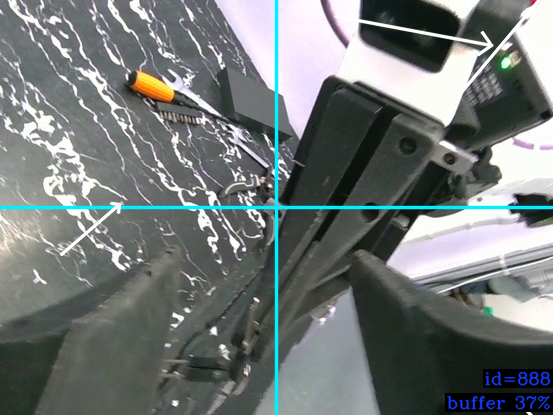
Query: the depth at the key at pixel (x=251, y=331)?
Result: ~159 millimetres.
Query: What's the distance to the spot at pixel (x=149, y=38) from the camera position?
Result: ~585 millimetres.
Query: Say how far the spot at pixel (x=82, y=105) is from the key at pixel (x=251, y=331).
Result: ~409 millimetres.
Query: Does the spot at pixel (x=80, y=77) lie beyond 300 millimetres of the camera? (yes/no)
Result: Yes.
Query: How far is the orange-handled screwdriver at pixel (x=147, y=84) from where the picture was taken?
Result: ~513 millimetres.
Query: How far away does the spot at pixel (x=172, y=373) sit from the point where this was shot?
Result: ~396 millimetres.
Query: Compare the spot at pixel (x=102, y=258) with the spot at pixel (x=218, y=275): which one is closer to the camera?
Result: The spot at pixel (x=102, y=258).
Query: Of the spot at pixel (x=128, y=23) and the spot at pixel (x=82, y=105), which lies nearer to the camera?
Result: The spot at pixel (x=82, y=105).
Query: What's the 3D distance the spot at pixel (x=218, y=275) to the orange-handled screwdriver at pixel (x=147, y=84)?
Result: ~281 millimetres.
